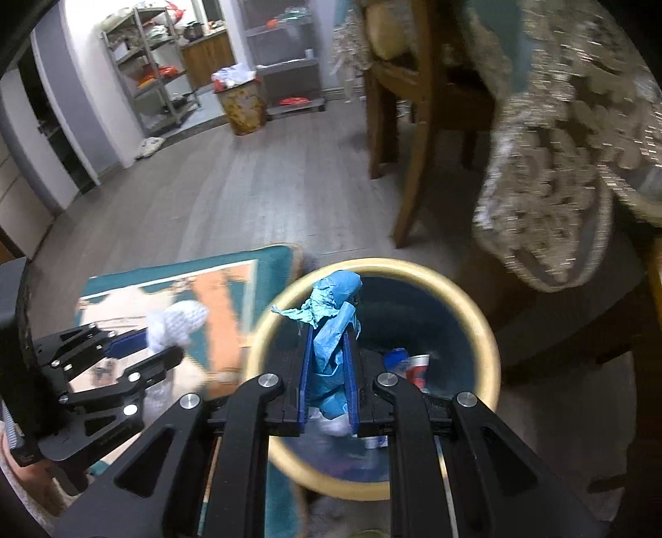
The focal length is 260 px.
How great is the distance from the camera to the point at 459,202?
0.694 m

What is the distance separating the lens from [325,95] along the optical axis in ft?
4.098

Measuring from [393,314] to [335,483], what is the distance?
9.05 inches

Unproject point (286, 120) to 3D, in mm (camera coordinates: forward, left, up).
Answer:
(1196, 226, 817)

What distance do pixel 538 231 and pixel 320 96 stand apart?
1.425m

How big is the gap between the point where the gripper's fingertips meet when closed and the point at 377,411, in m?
0.067

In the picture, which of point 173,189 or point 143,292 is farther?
point 173,189

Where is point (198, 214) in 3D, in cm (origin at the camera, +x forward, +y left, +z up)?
(83.0, 47.7, 20.5)

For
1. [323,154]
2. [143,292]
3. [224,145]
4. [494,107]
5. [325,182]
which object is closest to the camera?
[494,107]

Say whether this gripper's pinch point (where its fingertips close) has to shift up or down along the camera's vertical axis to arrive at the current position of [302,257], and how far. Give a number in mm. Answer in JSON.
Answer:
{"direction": "up", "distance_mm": 58}

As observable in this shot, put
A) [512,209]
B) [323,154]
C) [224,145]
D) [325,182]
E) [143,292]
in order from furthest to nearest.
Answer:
[224,145] > [323,154] > [325,182] > [143,292] > [512,209]

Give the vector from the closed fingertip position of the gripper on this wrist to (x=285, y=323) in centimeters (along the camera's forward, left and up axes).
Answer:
(15.1, 5.0, -2.2)

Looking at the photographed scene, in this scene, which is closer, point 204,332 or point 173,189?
point 204,332

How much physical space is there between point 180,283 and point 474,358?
1.375 ft

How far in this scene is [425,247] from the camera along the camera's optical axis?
61.8cm

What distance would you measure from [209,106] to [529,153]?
253.6cm

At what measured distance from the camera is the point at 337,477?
179mm

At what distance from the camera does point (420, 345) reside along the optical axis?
353mm

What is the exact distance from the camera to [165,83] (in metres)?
1.286

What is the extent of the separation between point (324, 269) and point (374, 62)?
57.0 cm

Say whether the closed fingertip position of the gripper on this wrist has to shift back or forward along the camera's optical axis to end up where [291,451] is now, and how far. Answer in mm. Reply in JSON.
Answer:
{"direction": "forward", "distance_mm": 66}

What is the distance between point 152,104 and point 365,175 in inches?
89.51

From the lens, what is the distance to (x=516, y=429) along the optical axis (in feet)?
1.103

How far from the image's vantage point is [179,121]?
157.4 cm

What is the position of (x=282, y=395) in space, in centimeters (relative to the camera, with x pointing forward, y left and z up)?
(7.0, 1.4, -3.8)

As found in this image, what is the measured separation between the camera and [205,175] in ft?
3.262

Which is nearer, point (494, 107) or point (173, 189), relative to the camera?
point (494, 107)
